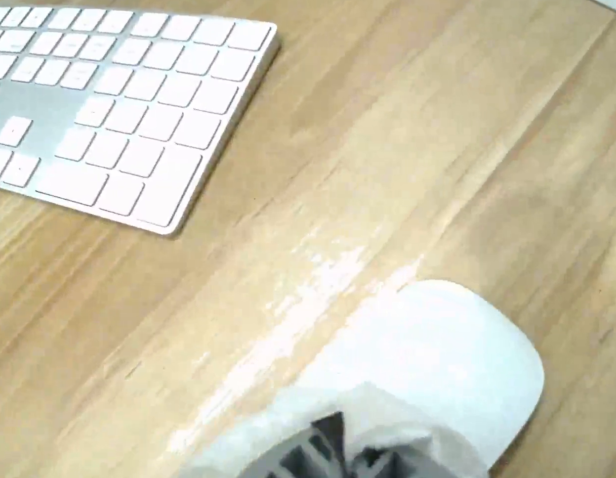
In terms of distance to the camera, between the point at (51, 111) and the point at (250, 320) the larger belongs to the point at (51, 111).
Measured from the camera, the closer of the point at (205, 212) and the white mouse @ (459, 360) is the white mouse @ (459, 360).
The Euclidean distance from the point at (250, 320) to the white mouse @ (459, 360) measures 7.5 cm.
Measured from the camera, the point at (8, 368) is 17.9 cm away.
As far as I can tell, the point at (491, 173) is 18.4 cm from the camera.
Between the point at (540, 359) and the point at (505, 70), the nearer to the camera turns out to be the point at (540, 359).
Straight-line distance, the point at (205, 212) to the point at (51, 111): 10.4 cm.
